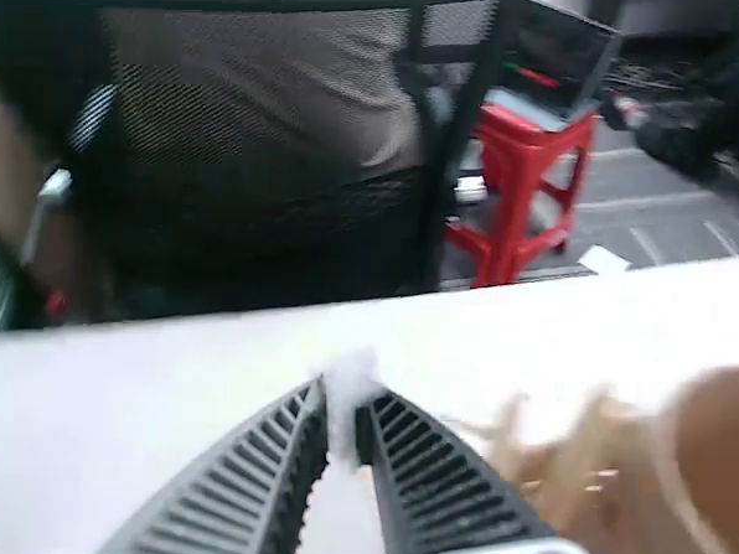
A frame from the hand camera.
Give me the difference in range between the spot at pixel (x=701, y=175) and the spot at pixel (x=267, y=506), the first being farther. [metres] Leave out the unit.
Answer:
1.560
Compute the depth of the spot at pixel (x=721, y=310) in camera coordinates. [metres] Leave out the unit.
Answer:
0.456
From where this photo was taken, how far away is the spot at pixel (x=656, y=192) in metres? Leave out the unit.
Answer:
1.580
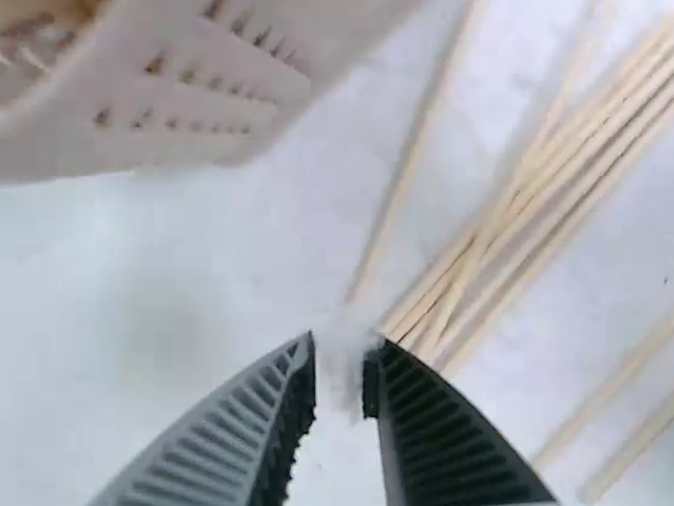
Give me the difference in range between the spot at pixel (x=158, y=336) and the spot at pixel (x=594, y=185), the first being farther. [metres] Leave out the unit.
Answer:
0.036
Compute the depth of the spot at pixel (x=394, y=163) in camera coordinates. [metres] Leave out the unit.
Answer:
0.215
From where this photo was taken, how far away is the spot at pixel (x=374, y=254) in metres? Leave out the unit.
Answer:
0.227
